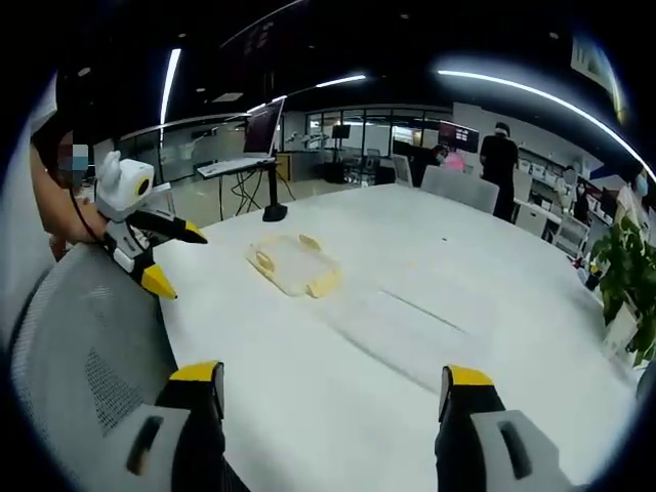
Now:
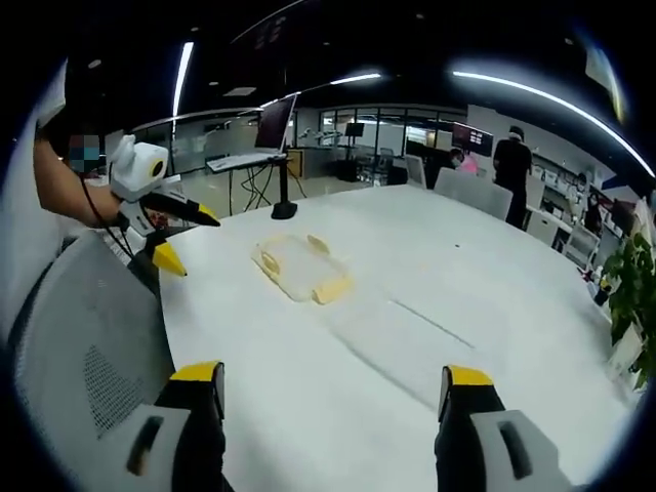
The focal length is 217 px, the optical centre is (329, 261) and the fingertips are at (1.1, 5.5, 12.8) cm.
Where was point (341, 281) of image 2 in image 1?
[332, 276]
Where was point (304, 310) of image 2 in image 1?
[299, 304]
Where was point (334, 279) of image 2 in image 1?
[326, 274]
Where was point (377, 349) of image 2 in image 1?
[373, 337]
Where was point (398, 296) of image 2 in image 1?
[390, 288]
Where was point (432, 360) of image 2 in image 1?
[428, 347]
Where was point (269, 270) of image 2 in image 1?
[263, 268]
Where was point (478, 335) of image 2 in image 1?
[471, 323]
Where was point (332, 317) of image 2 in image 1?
[327, 309]
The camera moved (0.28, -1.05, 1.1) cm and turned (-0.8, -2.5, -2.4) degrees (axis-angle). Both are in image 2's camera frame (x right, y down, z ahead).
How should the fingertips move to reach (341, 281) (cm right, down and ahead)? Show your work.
Match in image 1: (332, 276)
Lens distortion: small
With the camera's turn undone = (332, 276) rotated by (0.8, 2.5, 2.4) degrees = (341, 273)
Shift in y = 273 - 281 = -8 px, too small to triangulate
Depth ≈ 33.0 cm
Right of the camera = (x - centre x) * depth / focal length = (341 - 329) * 33.0 / 217 = 1.8 cm
Down from the camera = (y - centre y) * depth / focal length = (281 - 261) * 33.0 / 217 = 3.0 cm
Offset = (right, down, depth) - fingertips = (1.8, 3.0, 33.0) - (1.1, 5.5, 12.8) = (0.7, -2.5, 20.2) cm
Is that point where the fingertips would close? no
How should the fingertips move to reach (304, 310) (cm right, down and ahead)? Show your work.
Match in image 1: (299, 304)
Lens distortion: small
With the camera's turn undone = (299, 304) rotated by (0.8, 2.5, 2.4) degrees = (307, 300)
Shift in y = 300 - 310 = -10 px
Pixels from centre = 300 - 261 = 39 px
Depth = (focal length * move down - pixels from centre * move ahead) / shift = (217 * (-1.05) - 39 * 1.1) / (-10) = (-227.85 - 42.9) / (-10) = -270.75 / (-10) = 27.1 cm
Right of the camera = (x - centre x) * depth / focal length = (304 - 329) * 27.1 / 217 = -3.1 cm
Down from the camera = (y - centre y) * depth / focal length = (310 - 261) * 27.1 / 217 = 6.1 cm
Offset = (right, down, depth) - fingertips = (-3.1, 6.1, 27.1) - (1.1, 5.5, 12.8) = (-4.2, 0.6, 14.3) cm
Is that point where the fingertips would close? no
